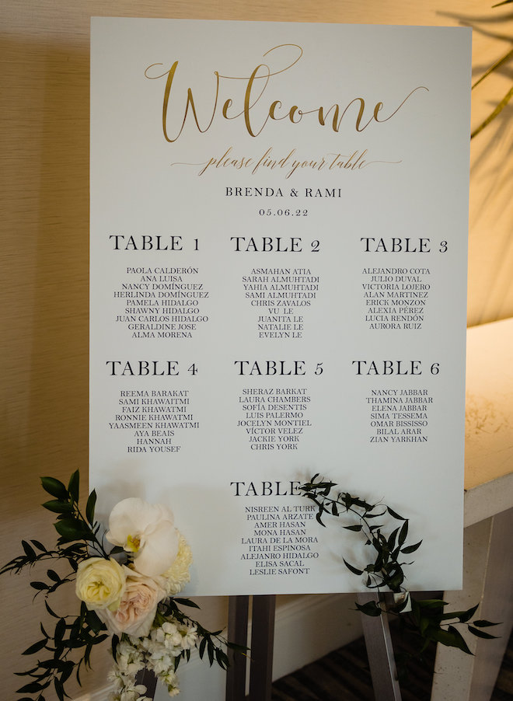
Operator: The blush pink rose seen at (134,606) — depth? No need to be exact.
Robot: Measured from the camera, the blush pink rose seen at (134,606) is 138 cm away.
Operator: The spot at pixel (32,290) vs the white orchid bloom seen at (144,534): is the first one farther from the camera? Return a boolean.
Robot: true
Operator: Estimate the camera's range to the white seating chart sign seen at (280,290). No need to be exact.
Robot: The depth of the white seating chart sign seen at (280,290) is 150 cm.
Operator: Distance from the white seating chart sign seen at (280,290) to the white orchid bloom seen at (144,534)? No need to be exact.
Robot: Straight-line distance, the white orchid bloom seen at (144,534) to the white seating chart sign seen at (280,290): 43 cm.
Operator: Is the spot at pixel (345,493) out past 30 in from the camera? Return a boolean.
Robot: true
